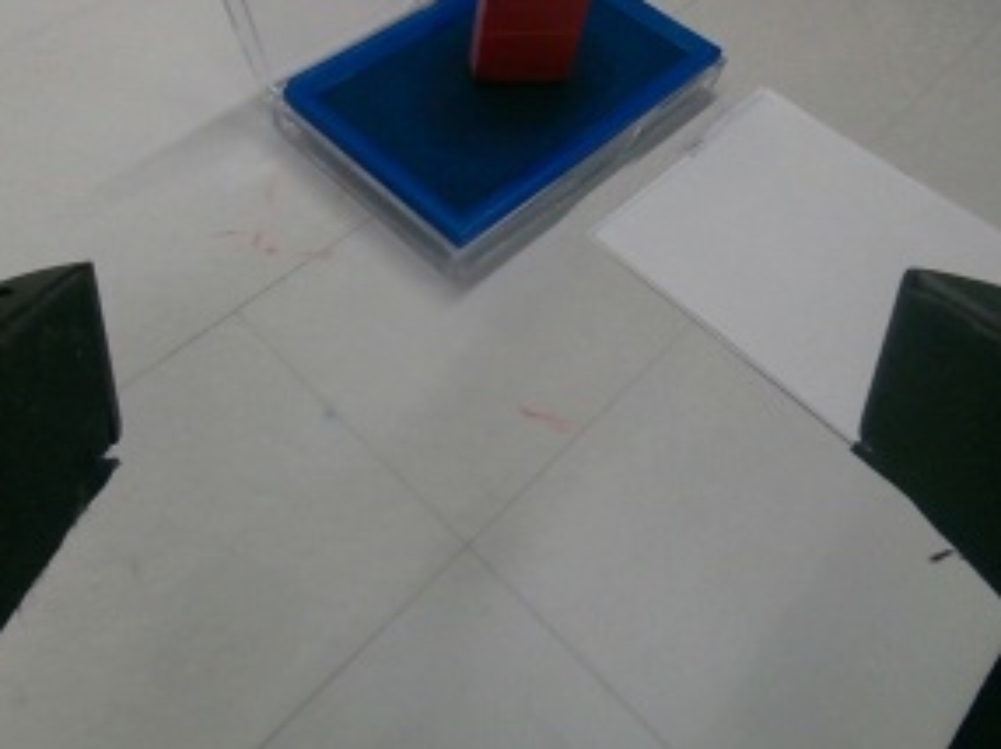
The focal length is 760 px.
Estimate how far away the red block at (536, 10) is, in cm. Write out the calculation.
Physical size: about 3.1 cm
Edges: (482, 3), (582, 17)
Size in the image = sqrt((582 - 482)^2 + (17 - 3)^2) = 101 px
Distance = focal length * physical size / size in the image = 760 * 3.1 / 101 = 23.3 cm
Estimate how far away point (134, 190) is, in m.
0.24
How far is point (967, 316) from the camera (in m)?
0.07
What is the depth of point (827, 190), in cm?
25.7
